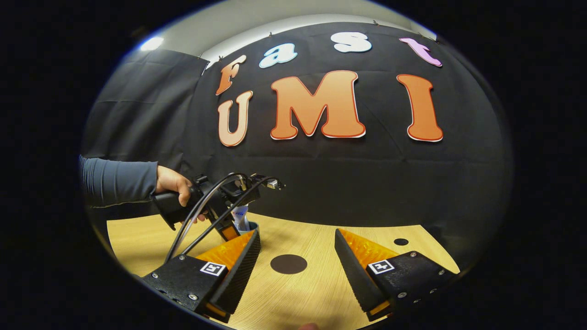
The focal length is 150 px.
How far away from the viewer does the spot at (189, 133) sit? Measure in mm. 755 millimetres
Quick one: the spot at (391, 173) nearer the lens than the spot at (202, 257)? (yes/no) no
What is the Euclidean distance between the spot at (393, 256) and the spot at (212, 76)? Measure in mm. 1230 millimetres
What's the distance to the spot at (395, 100) from the camera position? Measure in mm. 347 millimetres
Estimate the extra distance from the camera to the spot at (212, 76) compared with the spot at (320, 68). Measure in mm. 276 millimetres
What's the camera's distance to the spot at (393, 256)? Measure in mm. 66 millimetres
